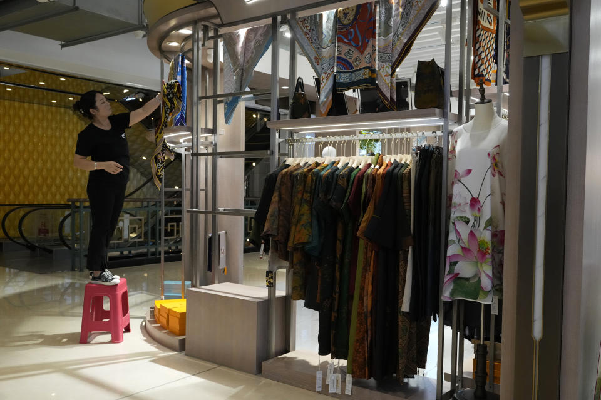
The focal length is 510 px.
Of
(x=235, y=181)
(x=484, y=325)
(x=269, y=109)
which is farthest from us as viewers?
(x=269, y=109)

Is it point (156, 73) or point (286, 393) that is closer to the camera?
point (286, 393)

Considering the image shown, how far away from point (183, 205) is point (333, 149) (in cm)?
190

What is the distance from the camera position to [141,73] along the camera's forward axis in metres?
7.43

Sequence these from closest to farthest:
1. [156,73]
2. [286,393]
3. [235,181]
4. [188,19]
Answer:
[286,393] < [188,19] < [235,181] < [156,73]

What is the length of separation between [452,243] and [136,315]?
11.6ft

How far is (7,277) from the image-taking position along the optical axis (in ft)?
22.0

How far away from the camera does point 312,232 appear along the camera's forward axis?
9.44ft

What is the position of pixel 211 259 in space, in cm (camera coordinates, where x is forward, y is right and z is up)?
(431, -75, -50)

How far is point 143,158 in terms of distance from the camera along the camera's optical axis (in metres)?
11.0

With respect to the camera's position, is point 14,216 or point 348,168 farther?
point 14,216

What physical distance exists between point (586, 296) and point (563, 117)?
1.47ft

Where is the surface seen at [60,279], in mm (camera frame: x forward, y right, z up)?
(6578, -3107, -1033)

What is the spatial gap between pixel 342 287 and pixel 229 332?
38.4 inches

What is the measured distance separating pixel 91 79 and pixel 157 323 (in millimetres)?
6028

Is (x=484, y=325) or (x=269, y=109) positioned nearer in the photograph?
(x=484, y=325)

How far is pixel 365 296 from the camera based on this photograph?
2.73 meters

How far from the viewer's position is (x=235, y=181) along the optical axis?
5.07m

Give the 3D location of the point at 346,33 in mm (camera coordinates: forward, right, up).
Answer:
(2975, 269, 976)

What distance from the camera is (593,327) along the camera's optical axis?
1493 millimetres

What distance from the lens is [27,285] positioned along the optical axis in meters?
6.12

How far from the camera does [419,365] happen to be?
2.63 metres

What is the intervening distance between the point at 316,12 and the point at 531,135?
7.41 feet
